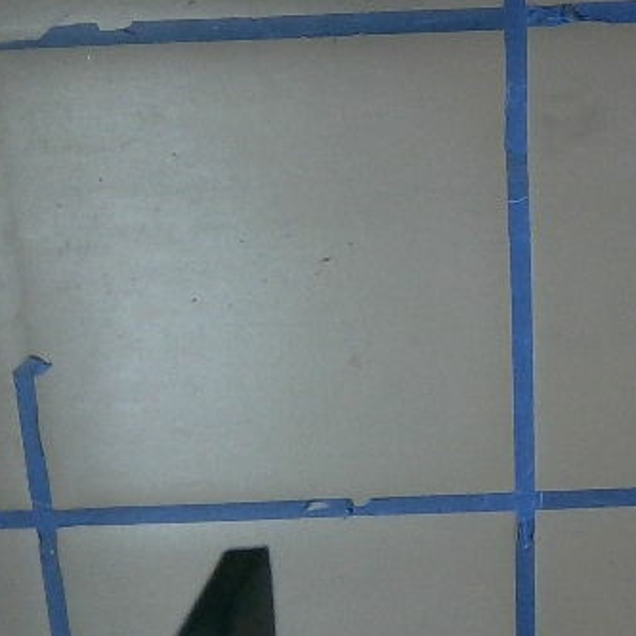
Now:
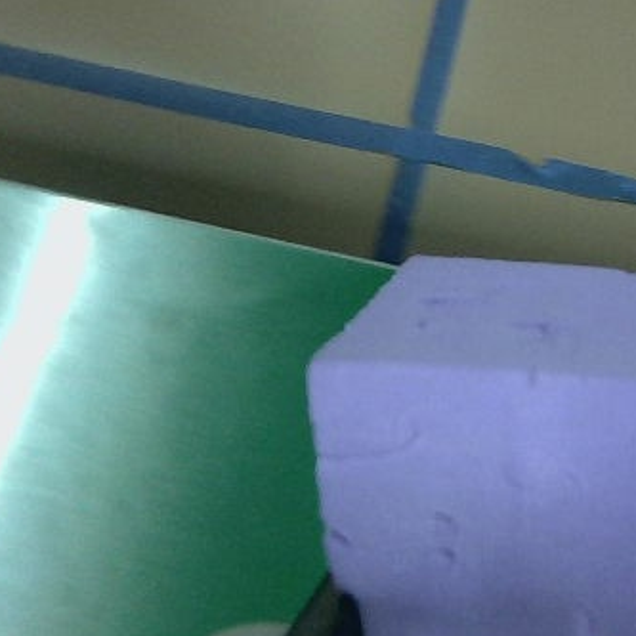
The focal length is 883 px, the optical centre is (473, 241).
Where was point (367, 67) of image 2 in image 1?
out of view
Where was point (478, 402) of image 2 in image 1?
out of view
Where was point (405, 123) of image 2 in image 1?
out of view
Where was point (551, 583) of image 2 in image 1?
out of view
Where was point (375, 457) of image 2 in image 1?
out of view
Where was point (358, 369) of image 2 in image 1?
out of view
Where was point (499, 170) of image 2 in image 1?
out of view
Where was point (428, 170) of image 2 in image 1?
out of view
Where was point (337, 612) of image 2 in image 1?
on the gripper
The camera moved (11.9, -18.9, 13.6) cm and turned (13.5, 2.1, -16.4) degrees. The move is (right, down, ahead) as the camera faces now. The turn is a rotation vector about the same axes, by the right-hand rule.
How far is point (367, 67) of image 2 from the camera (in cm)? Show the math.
Match in image 1: out of view, so can't triangulate
Depth by eye ≈ 29.2 cm
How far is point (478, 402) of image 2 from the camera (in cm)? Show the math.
Match in image 1: out of view, so can't triangulate
Depth by eye ≈ 11.1 cm
